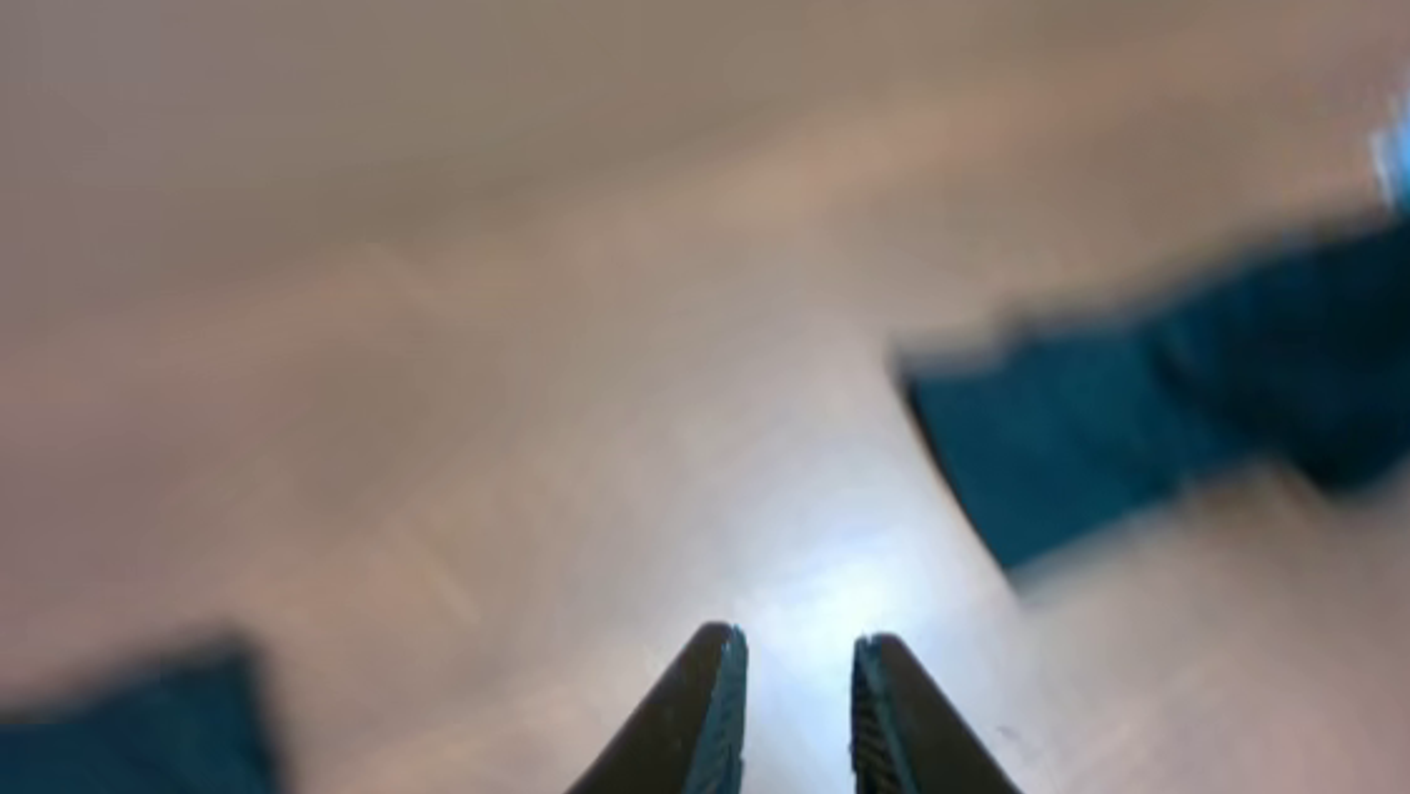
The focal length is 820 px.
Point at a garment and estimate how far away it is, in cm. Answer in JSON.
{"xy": [1316, 359], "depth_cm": 63.5}
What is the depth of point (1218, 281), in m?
0.669
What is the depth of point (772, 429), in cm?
59.9
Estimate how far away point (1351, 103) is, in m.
0.766
